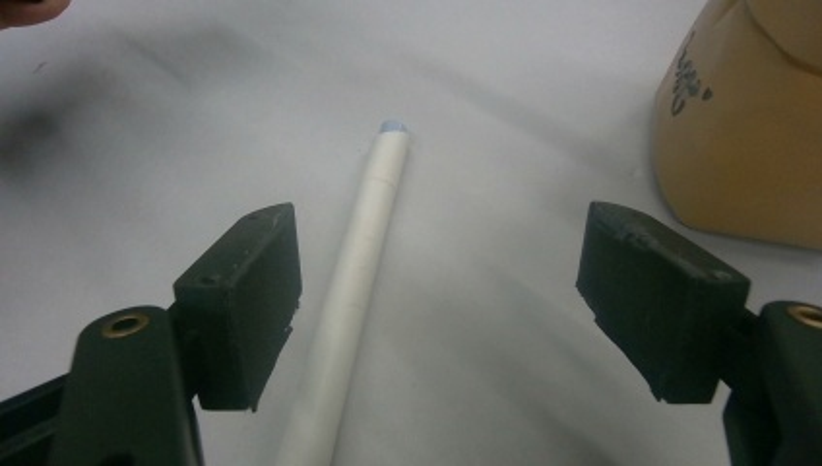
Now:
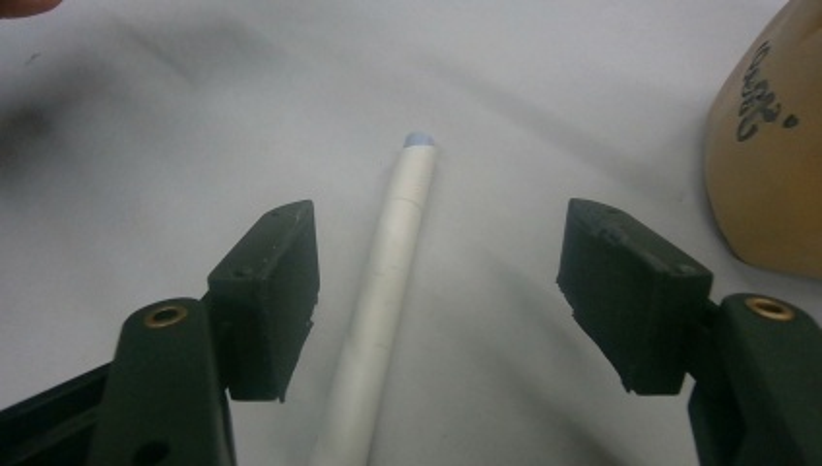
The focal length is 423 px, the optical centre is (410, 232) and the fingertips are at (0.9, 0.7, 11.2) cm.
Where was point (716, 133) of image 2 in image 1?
[659, 111]
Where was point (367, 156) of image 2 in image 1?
[346, 144]
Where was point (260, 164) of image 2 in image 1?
[249, 155]
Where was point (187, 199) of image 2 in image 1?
[183, 188]
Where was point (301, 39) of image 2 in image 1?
[286, 40]
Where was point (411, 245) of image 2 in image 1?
[384, 224]
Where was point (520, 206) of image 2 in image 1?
[488, 186]
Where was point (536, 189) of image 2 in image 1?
[503, 170]
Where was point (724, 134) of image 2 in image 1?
[663, 112]
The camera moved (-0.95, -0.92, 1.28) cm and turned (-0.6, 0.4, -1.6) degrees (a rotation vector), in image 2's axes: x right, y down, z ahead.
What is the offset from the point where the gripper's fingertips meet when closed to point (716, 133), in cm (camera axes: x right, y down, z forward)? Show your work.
Match in image 1: (659, 111)
Lens distortion: small
With the camera's turn undone = (659, 111) rotated by (0.6, -0.4, 1.6) degrees = (659, 114)
Parallax in x = 659 - 716 = -57 px
Pixels from centre = 659 - 410 = 249 px
Depth = (focal length · move right - pixels from centre · move ahead) / parallax = (423 · (-0.95) - 249 · 1.28) / (-57) = (-401.85 - 318.72) / (-57) = -720.57 / (-57) = 12.6 cm
Right of the camera = (x - centre x) · depth / focal length = (716 - 410) · 12.6 / 423 = 9.1 cm
Down from the camera = (y - centre y) · depth / focal length = (133 - 232) · 12.6 / 423 = -2.9 cm
From the fingertips = (right, down, depth) - fingertips = (9.1, -2.9, 12.6) - (0.9, 0.7, 11.2) = (8.2, -3.6, 1.4) cm
Between the fingers? no
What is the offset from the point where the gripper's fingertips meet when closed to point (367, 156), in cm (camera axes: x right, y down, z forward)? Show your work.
Match in image 1: (346, 144)
Lens distortion: small
With the camera's turn undone = (346, 144) rotated by (0.6, -0.4, 1.6) degrees = (345, 137)
Parallax in x = 345 - 367 = -22 px
Pixels from centre = 345 - 410 = -65 px
Depth = (focal length · move right - pixels from centre · move ahead) / parallax = (423 · (-0.95) - (-65) · 1.28) / (-22) = (-401.85 - (-83.2)) / (-22) = -318.65 / (-22) = 14.5 cm
Right of the camera = (x - centre x) · depth / focal length = (367 - 410) · 14.5 / 423 = -1.5 cm
Down from the camera = (y - centre y) · depth / focal length = (156 - 232) · 14.5 / 423 = -2.6 cm
From the fingertips = (right, down, depth) - fingertips = (-1.5, -2.6, 14.5) - (0.9, 0.7, 11.2) = (-2.4, -3.3, 3.3) cm
Between the fingers? no
